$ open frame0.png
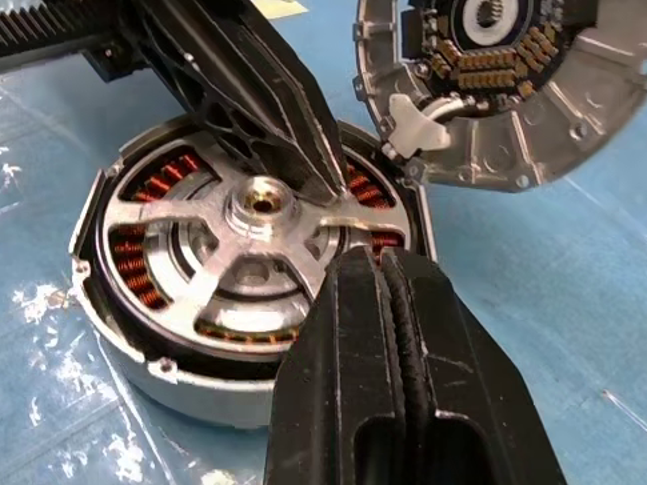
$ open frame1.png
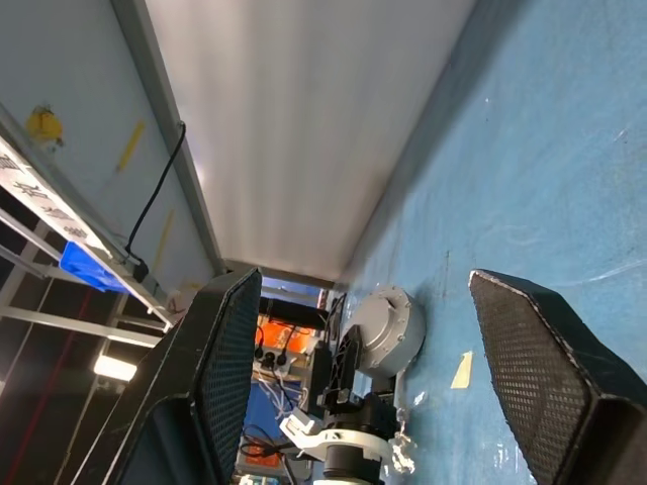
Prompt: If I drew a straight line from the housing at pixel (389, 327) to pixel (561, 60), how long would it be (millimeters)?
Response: 258 mm

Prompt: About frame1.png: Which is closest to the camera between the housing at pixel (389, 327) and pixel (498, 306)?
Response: Pixel (498, 306)

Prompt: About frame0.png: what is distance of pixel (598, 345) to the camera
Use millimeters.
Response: 174 mm

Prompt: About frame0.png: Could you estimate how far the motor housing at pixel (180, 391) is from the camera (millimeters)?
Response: 120 mm

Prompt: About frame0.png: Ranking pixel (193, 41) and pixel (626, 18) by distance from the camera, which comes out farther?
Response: Pixel (193, 41)

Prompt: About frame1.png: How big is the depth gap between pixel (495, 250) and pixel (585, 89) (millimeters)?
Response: 62 mm

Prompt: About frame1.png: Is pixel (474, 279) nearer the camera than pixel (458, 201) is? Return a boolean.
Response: True

